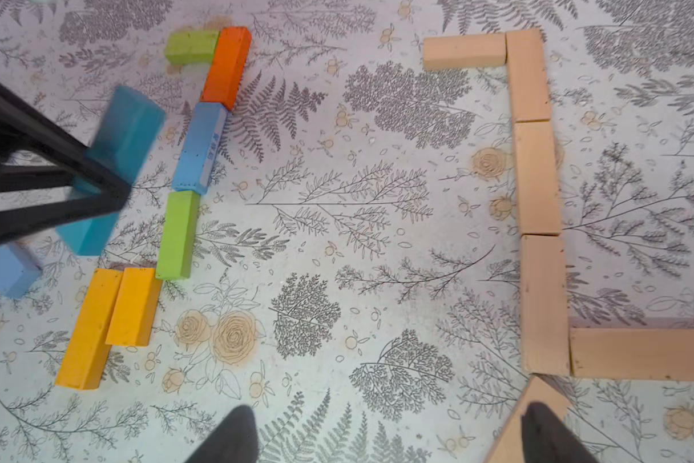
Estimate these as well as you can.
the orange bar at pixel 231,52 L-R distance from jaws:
Left by 165mm
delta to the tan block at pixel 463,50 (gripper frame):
Right by 68mm; up by 53mm; forward by 317mm
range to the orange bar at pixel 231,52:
401mm
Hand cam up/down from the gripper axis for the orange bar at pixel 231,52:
Up
